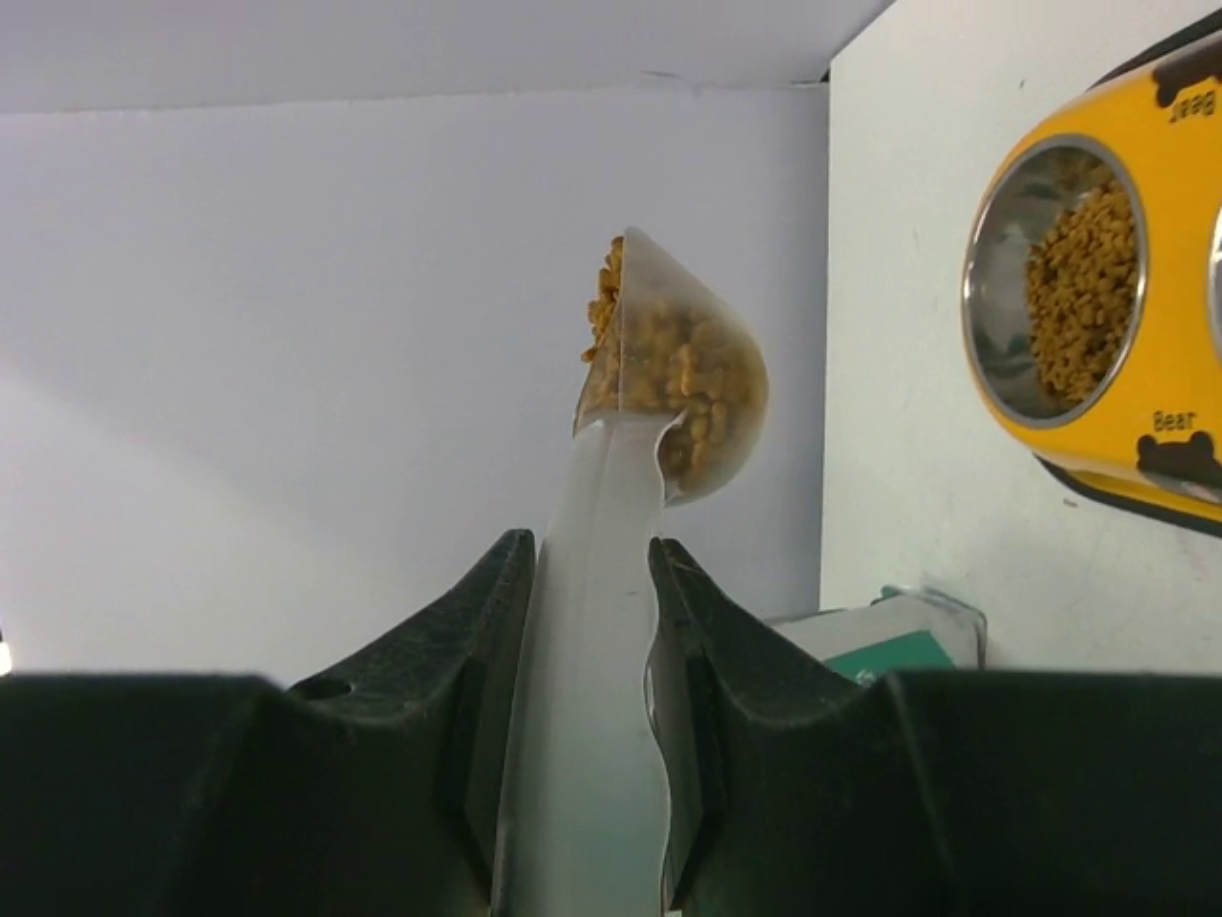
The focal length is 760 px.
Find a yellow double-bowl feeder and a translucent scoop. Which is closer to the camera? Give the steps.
Yellow double-bowl feeder: at (1131, 438), depth ~ 31.0 cm
Translucent scoop: at (583, 822), depth ~ 9.7 cm
Comparison: 9.7 < 31.0
Closer: translucent scoop
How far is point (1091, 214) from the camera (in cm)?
37.2
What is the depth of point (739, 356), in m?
0.17
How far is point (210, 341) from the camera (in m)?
0.79
